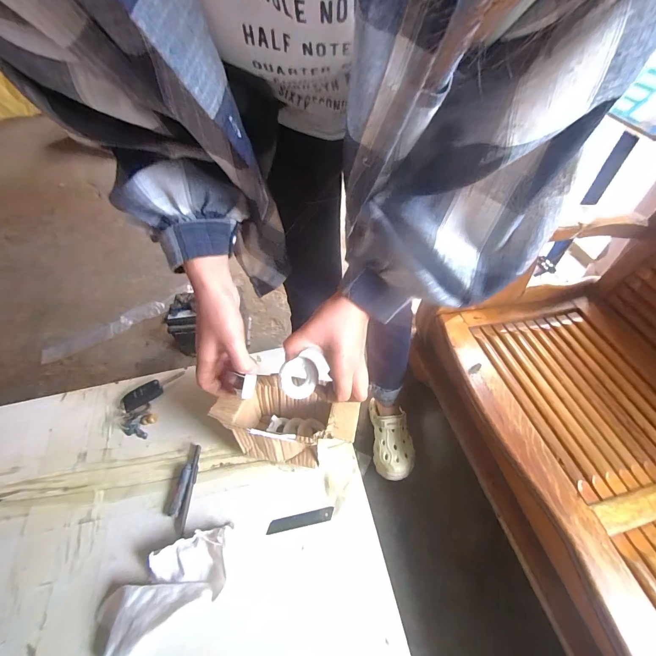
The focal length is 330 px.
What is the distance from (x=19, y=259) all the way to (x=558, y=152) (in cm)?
195.3

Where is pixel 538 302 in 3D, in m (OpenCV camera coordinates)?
(0.612, -0.074, 0.955)

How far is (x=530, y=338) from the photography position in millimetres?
863

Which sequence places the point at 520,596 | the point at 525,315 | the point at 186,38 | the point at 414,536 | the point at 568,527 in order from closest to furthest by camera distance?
the point at 186,38 < the point at 568,527 < the point at 520,596 < the point at 414,536 < the point at 525,315

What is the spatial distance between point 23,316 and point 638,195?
210.2 cm

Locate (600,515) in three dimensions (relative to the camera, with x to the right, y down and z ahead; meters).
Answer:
(0.483, 0.332, 0.582)

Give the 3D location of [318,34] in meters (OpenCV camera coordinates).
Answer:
(-0.005, -0.170, 0.190)

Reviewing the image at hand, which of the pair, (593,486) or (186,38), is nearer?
(186,38)

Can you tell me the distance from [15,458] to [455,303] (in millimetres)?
705

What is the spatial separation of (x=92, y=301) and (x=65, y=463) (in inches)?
38.49

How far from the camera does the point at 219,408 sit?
487 millimetres

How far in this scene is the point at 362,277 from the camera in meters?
0.348

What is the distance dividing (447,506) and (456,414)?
0.234 meters

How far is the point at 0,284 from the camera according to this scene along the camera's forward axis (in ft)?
4.360

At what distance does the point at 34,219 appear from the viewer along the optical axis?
67.09 inches

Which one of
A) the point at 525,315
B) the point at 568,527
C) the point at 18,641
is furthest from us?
the point at 525,315

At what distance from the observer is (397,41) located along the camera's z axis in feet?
0.559

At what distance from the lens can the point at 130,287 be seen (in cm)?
137.4

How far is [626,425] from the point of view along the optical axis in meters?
0.731

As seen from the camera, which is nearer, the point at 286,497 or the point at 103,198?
the point at 286,497

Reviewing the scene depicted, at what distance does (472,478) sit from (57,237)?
202.4 centimetres

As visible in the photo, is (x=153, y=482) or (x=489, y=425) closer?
(x=153, y=482)

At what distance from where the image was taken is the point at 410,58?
0.575 ft
